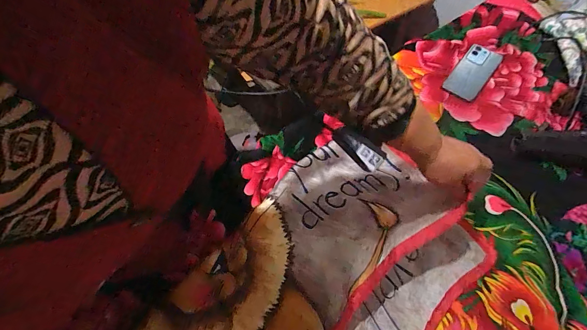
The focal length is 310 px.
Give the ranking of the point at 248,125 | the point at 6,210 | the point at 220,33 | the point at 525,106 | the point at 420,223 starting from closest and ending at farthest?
1. the point at 6,210
2. the point at 220,33
3. the point at 420,223
4. the point at 525,106
5. the point at 248,125

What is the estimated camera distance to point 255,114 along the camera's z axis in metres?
1.42

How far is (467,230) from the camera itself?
56.5 cm

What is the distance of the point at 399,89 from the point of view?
349mm

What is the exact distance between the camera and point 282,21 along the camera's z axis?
0.791ft

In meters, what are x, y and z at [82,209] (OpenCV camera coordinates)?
(-0.141, 0.030, 0.204)

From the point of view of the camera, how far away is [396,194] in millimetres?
584

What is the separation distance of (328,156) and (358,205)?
11.9 centimetres

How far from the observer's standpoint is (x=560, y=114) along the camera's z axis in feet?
2.17

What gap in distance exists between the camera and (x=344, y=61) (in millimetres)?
315

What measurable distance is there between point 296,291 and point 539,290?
430 millimetres

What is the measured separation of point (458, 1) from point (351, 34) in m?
1.19

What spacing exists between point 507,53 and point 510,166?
31.0cm

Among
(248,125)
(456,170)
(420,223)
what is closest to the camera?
(456,170)

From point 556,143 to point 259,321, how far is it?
2.178ft

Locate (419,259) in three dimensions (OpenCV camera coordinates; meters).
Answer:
(0.228, 0.172, 0.555)

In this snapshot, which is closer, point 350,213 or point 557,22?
point 350,213

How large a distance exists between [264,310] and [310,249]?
0.13 m

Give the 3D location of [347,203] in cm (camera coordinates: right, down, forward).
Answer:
(10.6, 7.5, 59.8)

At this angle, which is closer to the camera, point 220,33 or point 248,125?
point 220,33

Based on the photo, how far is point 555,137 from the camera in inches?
24.09

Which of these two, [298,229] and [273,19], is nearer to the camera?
[273,19]

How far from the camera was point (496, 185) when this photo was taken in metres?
0.60
